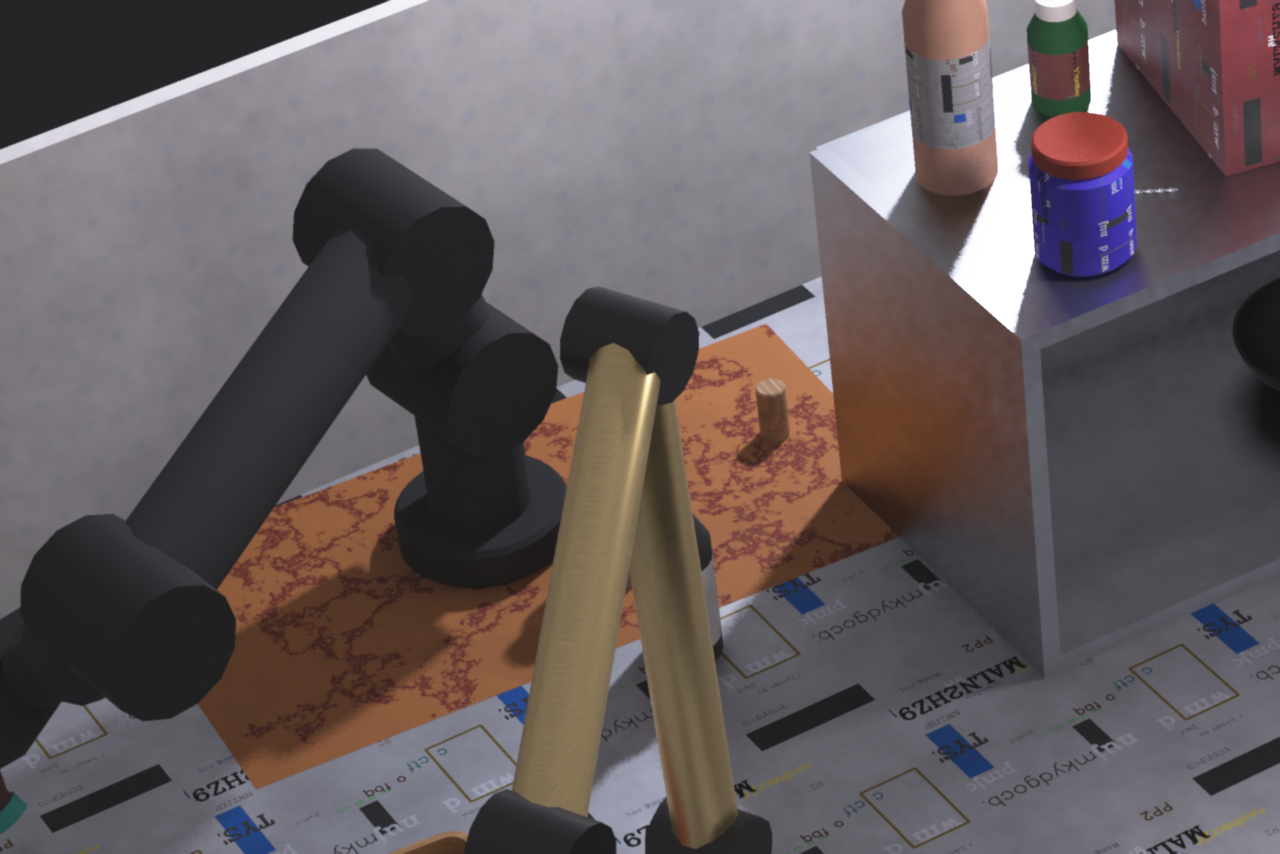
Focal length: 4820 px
<question>Camera distance of the bottle at pixel (1058, 58)?</question>
<answer>Maybe 3.49 m.</answer>
<question>From the camera, how far is the jar at pixel (1082, 194)?</question>
<answer>Looks like 3.30 m.</answer>
<question>What depth would a depth sensor at the camera report for the cylinder at pixel (772, 410)?</question>
<answer>I'd say 3.72 m.</answer>
<question>How far back from the lens is the spot at (682, 686)?</question>
<answer>3.11 m or so.</answer>
<question>Please tell me the depth of the spot at (428, 474) as seen from the camera.</question>
<answer>About 3.62 m.</answer>
<question>I'm trying to tell which is farther from the camera, the spot at (496, 287) or the spot at (432, 446).</question>
<answer>Probably the spot at (496, 287).</answer>
